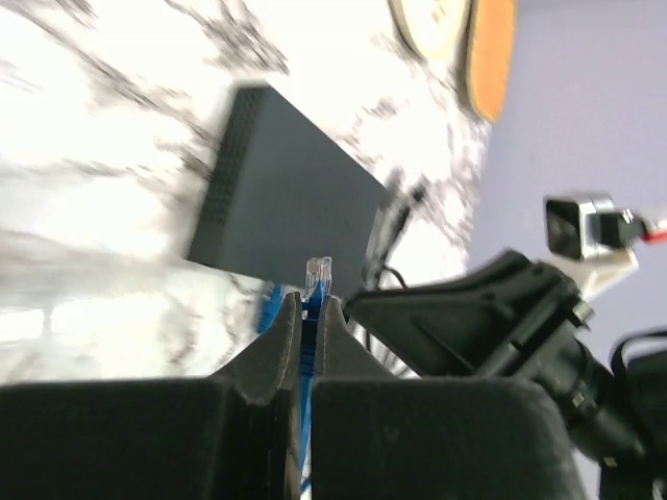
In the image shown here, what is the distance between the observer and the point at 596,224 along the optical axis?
246mm

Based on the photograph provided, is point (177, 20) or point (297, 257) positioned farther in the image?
point (297, 257)

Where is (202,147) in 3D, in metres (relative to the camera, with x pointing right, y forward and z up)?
(-0.070, 0.212, 0.056)

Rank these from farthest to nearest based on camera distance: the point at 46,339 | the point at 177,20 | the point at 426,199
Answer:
the point at 426,199 → the point at 177,20 → the point at 46,339

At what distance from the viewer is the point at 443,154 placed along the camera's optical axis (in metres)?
0.533

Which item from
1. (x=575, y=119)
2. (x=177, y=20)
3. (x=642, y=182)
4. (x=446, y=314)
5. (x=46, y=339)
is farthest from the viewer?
(x=575, y=119)

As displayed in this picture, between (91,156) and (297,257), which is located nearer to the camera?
(91,156)

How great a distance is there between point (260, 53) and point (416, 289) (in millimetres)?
172

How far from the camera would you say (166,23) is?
0.183 metres

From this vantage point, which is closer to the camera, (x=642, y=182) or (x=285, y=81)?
(x=285, y=81)

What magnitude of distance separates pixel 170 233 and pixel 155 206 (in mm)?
16

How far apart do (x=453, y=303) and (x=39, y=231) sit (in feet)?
0.682

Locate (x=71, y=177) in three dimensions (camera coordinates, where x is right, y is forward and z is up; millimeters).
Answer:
(-106, 161, 31)

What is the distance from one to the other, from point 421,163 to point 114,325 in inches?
14.86

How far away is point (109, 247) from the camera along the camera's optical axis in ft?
0.590

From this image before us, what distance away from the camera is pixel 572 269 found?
25.6cm

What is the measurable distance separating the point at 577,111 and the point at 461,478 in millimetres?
800

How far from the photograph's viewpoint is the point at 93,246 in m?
0.173

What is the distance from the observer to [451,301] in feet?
0.799

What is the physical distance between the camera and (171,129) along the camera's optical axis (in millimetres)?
195

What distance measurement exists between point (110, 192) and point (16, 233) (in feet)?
0.127

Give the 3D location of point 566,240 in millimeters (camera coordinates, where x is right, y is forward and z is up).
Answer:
(151, 265, 10)

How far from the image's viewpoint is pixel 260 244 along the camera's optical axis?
0.741 ft
